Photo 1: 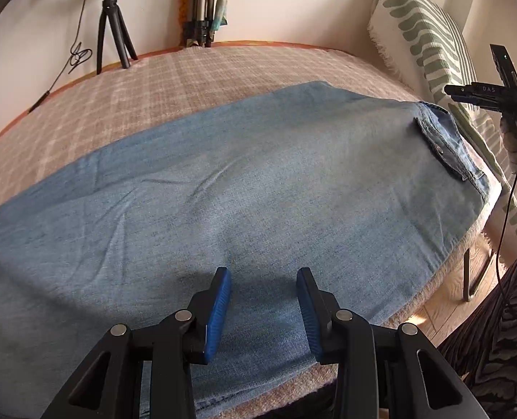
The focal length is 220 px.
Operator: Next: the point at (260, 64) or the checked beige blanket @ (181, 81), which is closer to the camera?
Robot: checked beige blanket @ (181, 81)
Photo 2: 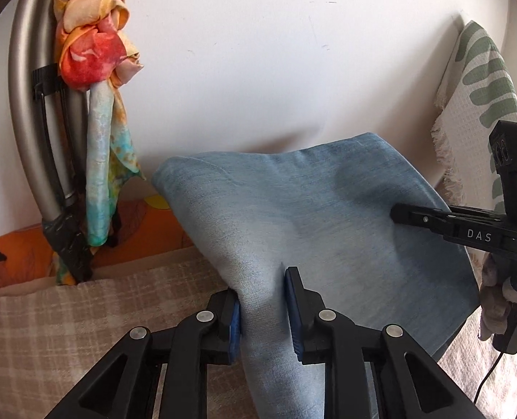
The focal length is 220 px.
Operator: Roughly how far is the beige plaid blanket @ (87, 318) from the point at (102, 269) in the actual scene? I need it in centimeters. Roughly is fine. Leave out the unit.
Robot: 5
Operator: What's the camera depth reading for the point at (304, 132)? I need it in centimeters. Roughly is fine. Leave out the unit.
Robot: 27
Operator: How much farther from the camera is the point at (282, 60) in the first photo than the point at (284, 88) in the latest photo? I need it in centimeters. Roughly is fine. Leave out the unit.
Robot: 13
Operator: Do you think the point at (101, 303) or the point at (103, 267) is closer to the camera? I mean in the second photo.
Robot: point at (101, 303)
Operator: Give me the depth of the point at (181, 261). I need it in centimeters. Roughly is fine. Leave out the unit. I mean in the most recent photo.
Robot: 17
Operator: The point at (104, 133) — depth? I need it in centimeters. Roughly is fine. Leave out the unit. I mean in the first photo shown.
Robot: 18
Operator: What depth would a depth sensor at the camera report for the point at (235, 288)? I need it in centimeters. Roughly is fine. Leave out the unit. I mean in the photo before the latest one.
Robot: 12
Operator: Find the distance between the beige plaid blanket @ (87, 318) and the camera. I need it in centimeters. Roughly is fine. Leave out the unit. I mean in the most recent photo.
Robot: 12
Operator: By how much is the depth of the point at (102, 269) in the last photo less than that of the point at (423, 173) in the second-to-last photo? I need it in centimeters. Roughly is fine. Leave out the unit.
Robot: 4
